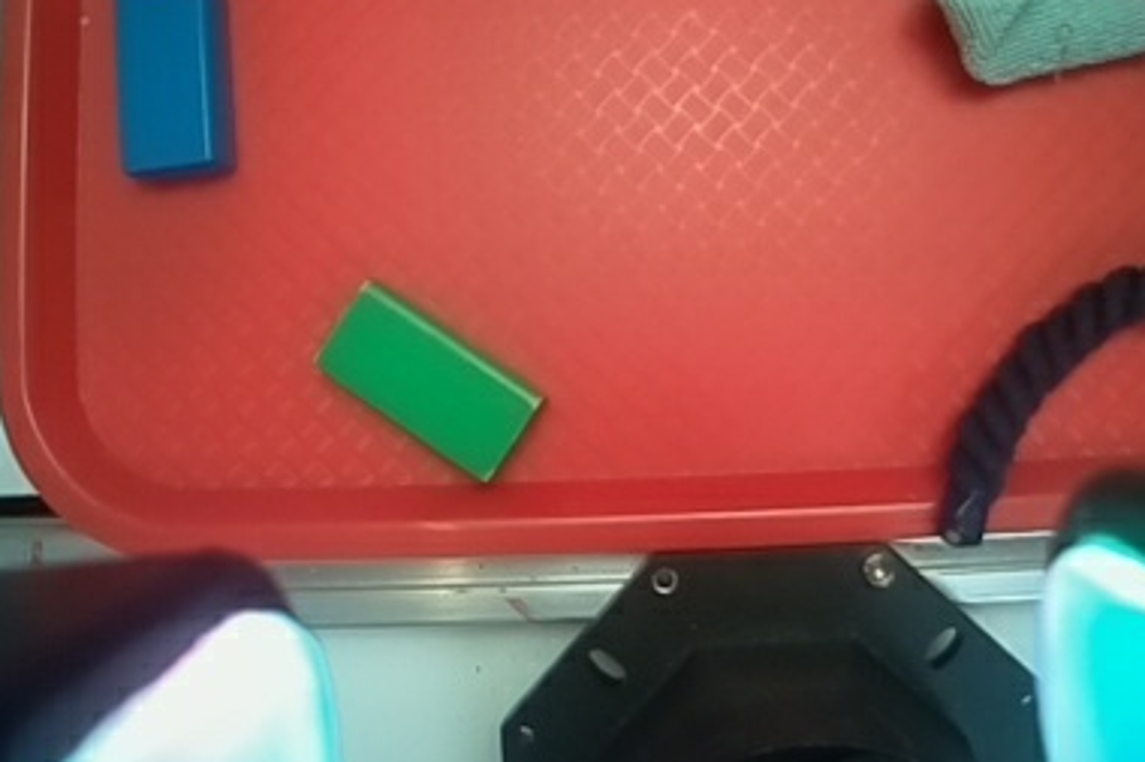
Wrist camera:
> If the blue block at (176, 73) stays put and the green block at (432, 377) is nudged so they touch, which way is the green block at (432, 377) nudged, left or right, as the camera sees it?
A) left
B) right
A)
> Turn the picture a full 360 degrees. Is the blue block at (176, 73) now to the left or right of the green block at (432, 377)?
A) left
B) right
A)
